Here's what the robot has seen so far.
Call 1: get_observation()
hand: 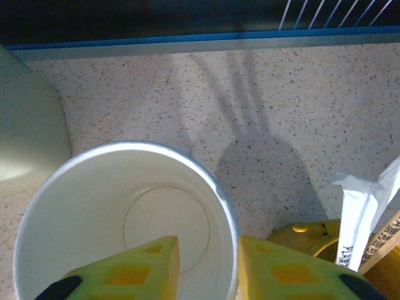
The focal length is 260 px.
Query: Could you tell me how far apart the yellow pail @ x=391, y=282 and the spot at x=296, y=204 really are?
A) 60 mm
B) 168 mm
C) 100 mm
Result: C
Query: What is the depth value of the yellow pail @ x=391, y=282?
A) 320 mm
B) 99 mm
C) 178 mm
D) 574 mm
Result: C
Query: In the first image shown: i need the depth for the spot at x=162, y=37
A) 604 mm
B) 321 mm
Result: B
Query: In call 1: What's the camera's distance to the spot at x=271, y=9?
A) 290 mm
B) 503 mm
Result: A
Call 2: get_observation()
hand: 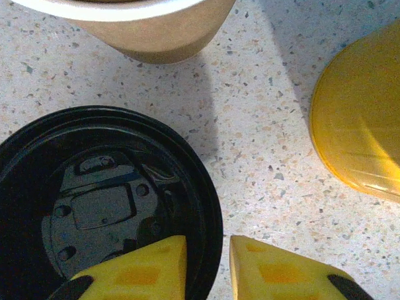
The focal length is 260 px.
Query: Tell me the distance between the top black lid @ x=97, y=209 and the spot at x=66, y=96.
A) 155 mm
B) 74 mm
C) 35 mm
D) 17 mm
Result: B
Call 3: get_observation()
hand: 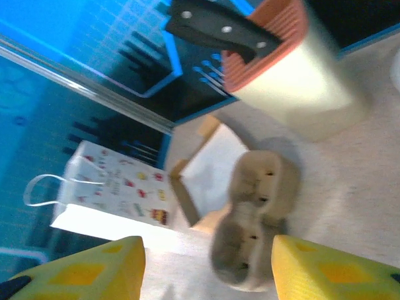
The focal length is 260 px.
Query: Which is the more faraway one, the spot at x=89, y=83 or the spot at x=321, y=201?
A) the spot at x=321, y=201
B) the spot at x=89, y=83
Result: B
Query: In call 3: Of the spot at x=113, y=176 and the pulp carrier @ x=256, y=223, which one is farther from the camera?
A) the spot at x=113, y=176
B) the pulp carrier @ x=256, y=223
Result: A
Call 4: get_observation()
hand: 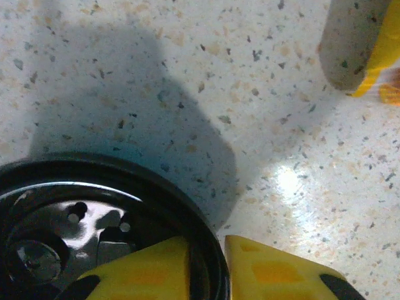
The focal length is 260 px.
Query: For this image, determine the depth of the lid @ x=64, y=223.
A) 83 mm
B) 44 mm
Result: A
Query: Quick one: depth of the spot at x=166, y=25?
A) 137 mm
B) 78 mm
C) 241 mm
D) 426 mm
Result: B
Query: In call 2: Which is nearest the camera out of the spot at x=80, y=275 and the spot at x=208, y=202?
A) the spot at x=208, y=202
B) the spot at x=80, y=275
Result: B
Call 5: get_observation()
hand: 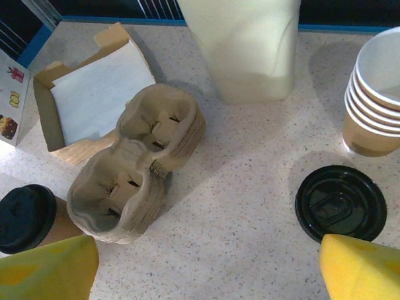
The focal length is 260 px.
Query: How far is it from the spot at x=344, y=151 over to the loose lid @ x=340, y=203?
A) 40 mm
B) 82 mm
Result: B
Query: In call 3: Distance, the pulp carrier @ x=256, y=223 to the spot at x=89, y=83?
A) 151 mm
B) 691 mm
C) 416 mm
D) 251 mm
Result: B
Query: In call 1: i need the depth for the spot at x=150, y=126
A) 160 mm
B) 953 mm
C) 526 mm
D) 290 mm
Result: D
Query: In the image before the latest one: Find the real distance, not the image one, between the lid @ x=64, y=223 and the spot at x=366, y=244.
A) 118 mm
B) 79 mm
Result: A
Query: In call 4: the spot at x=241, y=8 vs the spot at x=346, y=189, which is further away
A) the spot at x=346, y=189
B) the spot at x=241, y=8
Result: A
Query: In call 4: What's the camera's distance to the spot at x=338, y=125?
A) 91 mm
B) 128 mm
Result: A
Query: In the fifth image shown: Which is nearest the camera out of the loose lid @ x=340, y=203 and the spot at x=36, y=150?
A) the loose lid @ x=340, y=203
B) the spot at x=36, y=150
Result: A
